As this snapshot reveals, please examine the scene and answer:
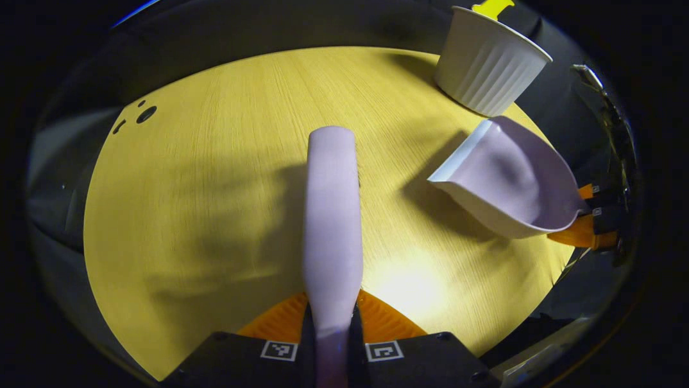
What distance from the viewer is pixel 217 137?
228mm

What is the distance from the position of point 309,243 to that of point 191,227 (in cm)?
16.9

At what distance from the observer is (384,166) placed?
0.231m

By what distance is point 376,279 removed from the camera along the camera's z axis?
0.582 feet

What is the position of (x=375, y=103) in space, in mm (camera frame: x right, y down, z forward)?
(48, -154, 278)

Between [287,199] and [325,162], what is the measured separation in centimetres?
9.6

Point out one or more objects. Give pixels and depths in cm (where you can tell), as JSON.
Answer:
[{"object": "dustpan", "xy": [509, 182]}, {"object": "garbage bin", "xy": [487, 66]}, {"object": "yellow desktop", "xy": [212, 176], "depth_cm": 20.6}, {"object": "pale lilac broom", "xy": [332, 207], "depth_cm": 10.9}]

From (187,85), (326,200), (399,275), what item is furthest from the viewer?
(187,85)

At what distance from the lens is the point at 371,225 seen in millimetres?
201

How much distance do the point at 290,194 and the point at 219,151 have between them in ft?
0.400

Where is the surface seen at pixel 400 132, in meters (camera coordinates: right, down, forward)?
(0.076, -0.094, 0.256)

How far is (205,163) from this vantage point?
212 mm

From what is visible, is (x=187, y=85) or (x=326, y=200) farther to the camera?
(x=187, y=85)

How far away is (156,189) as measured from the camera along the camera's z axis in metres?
0.189

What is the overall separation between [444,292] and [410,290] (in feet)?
0.137

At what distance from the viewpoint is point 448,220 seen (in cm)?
20.9

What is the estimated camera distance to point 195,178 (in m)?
0.202

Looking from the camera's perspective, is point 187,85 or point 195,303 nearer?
point 195,303
